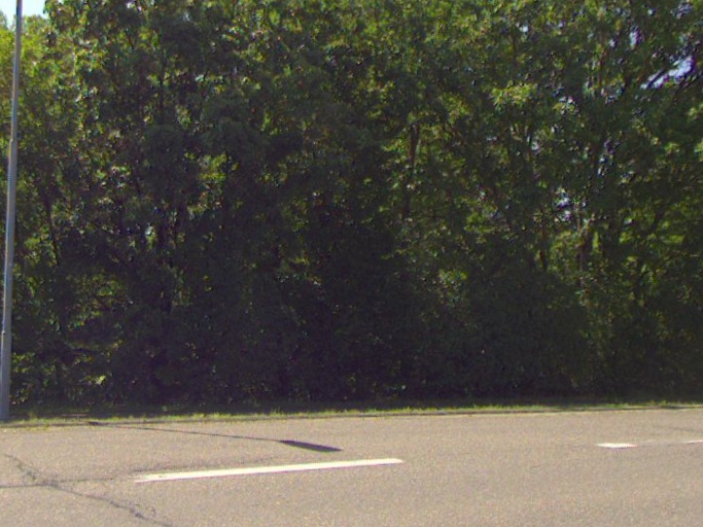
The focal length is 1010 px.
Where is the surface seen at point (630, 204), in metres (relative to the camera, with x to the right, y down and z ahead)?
(5.99, -1.25, 24.75)

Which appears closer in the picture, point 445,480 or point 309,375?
point 445,480

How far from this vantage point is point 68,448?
896 centimetres

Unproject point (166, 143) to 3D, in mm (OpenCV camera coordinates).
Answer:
(-3236, -2043, 17649)

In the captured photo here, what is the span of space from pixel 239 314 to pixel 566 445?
9682mm

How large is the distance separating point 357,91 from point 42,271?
6.90 metres

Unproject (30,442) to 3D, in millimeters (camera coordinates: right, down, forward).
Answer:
(-3031, 1646, 9273)

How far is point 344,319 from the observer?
20671mm

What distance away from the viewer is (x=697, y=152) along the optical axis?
20.5m

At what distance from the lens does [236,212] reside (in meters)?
19.4

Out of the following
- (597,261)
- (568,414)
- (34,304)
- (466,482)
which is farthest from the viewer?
(597,261)

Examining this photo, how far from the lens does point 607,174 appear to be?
23.3 meters

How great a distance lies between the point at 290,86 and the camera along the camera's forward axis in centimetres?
1863

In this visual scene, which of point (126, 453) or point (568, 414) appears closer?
point (126, 453)

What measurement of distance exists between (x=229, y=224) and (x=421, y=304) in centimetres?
483

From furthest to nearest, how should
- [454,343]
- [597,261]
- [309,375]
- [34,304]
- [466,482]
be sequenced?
[597,261]
[454,343]
[309,375]
[34,304]
[466,482]

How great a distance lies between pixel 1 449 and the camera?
8554mm

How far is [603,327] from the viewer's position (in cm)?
2443

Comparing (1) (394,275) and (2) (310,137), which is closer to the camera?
(2) (310,137)

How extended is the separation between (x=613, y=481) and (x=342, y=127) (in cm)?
1113

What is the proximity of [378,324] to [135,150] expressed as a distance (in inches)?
235

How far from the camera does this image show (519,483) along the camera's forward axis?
846cm

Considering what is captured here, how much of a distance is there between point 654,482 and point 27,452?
5.20 metres
